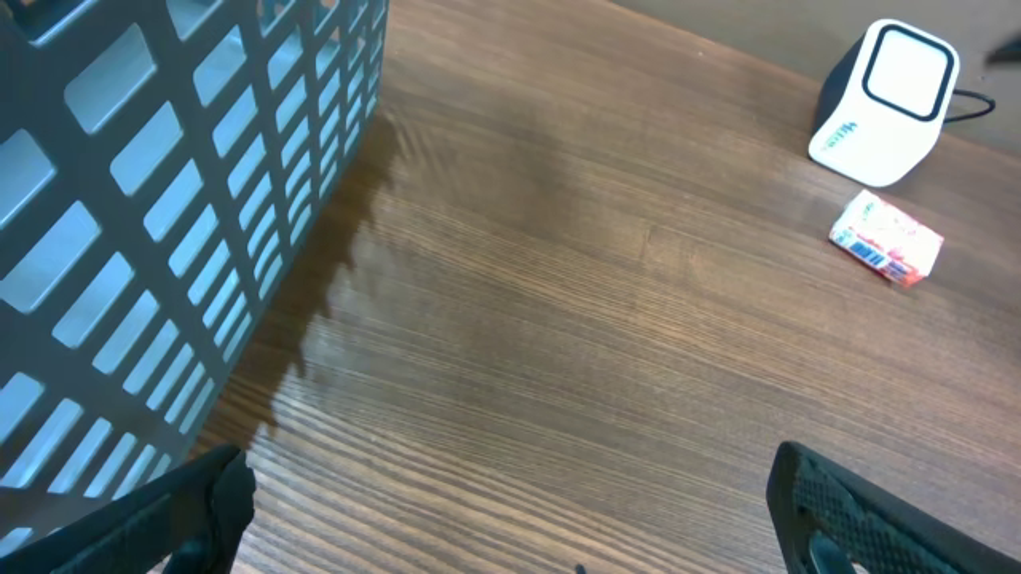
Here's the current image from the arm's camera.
width of the box in scene: 5.3 cm
the box distance from lens: 41.9 cm
